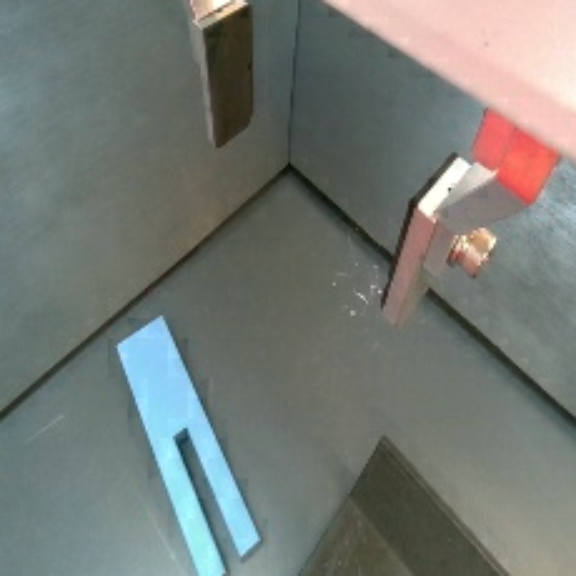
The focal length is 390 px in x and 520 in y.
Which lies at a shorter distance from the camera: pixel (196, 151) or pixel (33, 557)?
pixel (33, 557)
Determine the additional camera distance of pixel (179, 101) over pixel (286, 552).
8.5 centimetres
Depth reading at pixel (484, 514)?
26.8 centimetres
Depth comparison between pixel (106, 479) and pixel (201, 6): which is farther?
pixel (106, 479)
